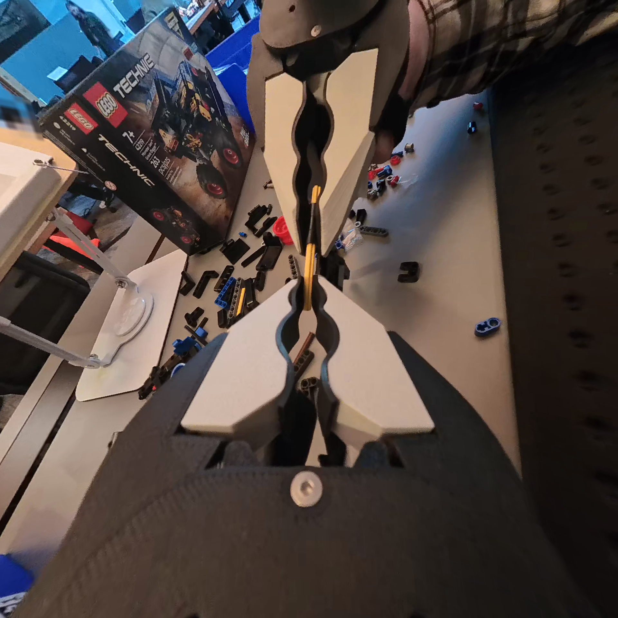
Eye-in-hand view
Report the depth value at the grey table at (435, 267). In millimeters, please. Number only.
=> 212
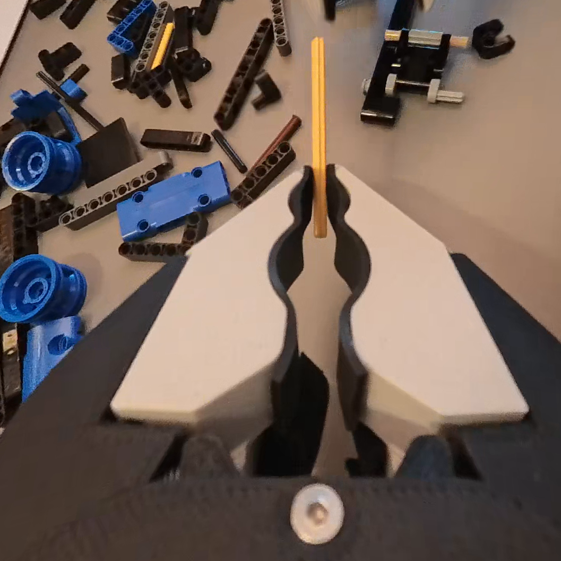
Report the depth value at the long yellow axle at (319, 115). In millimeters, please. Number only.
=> 143
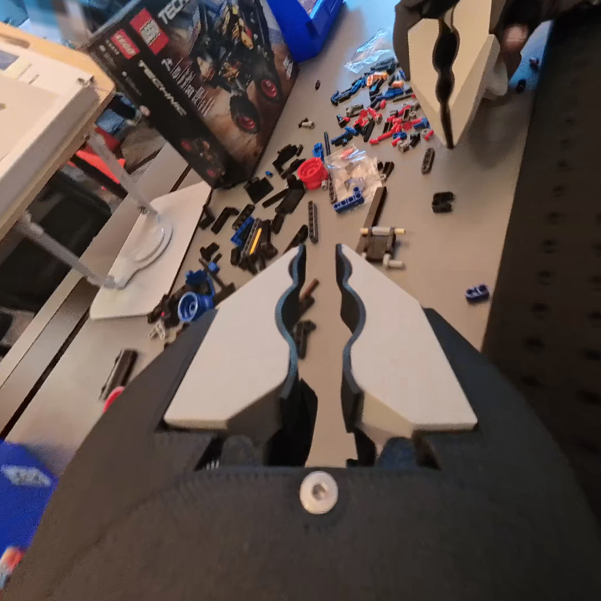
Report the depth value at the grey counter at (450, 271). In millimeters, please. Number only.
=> 218
